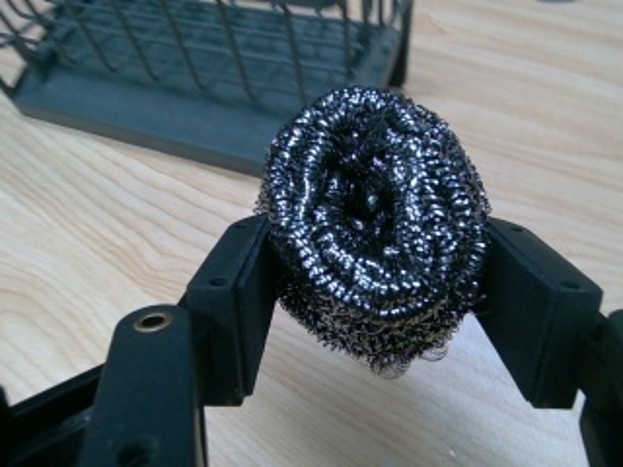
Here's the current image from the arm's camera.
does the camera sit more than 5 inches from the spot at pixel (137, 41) yes
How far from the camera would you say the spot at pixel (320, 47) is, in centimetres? 23.6 centimetres
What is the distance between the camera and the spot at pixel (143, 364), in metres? 0.060 metres
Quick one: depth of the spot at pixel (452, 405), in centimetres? 15.2 centimetres
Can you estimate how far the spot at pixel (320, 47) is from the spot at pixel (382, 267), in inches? 7.6 inches
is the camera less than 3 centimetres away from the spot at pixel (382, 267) no
